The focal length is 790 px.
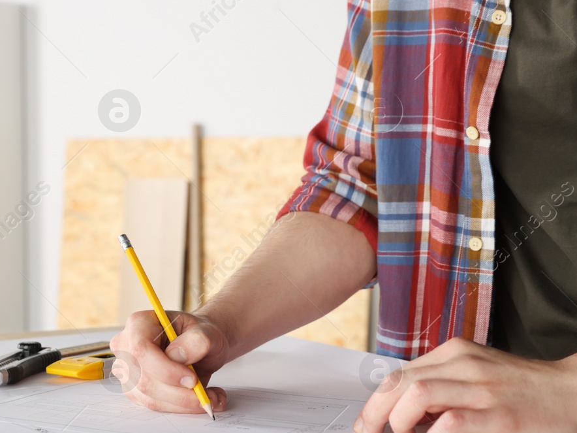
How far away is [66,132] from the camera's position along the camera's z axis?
12.4 feet

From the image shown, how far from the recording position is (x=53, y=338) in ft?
4.21

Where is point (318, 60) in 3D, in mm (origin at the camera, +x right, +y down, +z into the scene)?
(117, -608, 3118)

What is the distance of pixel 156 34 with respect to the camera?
3.49 metres

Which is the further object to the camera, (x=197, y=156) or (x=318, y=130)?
(x=197, y=156)

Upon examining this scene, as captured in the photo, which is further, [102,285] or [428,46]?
[102,285]

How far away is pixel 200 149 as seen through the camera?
11.0ft

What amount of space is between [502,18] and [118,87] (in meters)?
2.65

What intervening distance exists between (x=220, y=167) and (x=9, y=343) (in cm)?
209

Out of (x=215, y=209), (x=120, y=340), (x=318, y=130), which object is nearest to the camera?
(x=120, y=340)

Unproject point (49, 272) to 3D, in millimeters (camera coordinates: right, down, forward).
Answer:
(-1188, 275, 3870)

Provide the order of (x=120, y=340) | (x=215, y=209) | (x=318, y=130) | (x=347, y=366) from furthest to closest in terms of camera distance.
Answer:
1. (x=215, y=209)
2. (x=318, y=130)
3. (x=347, y=366)
4. (x=120, y=340)

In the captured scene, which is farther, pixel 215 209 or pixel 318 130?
pixel 215 209

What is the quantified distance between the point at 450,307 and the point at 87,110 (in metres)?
2.77

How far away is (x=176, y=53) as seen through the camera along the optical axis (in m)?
3.44

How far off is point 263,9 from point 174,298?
1233 millimetres

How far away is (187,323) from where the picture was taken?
3.35 feet

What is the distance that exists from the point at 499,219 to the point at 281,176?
6.30 feet

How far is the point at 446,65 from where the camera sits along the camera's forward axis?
1265mm

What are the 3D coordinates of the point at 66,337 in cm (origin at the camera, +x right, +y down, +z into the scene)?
(-37, 20, 129)

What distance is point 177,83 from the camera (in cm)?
344

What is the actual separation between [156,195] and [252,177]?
18.1 inches

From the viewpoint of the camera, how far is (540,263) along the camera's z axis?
3.87 feet
